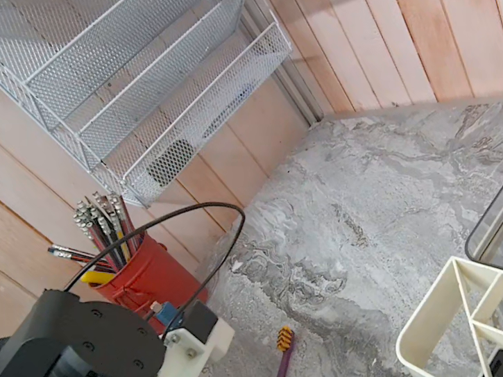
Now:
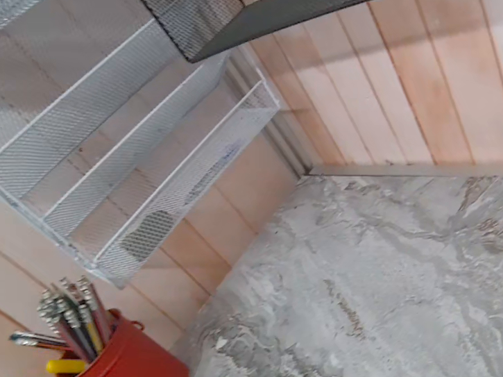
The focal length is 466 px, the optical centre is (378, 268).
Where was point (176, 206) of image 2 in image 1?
[195, 138]
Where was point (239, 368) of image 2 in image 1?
[253, 283]
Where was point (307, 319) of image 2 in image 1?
[315, 237]
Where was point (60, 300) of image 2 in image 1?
[92, 209]
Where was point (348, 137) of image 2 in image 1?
[356, 83]
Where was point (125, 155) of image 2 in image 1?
[150, 86]
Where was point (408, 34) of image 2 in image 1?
out of view
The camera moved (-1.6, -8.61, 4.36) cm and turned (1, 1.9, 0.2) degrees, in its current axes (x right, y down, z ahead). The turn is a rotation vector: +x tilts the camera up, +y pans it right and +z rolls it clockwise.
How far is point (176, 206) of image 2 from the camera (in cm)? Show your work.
In image 1: (195, 138)
Lens distortion: small, but non-square pixels can throw off triangulation
Depth by eye ~ 60.9 cm
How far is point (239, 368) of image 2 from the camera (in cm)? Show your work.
In image 1: (253, 283)
Lens distortion: small, but non-square pixels can throw off triangulation
Depth by eye ~ 59.3 cm
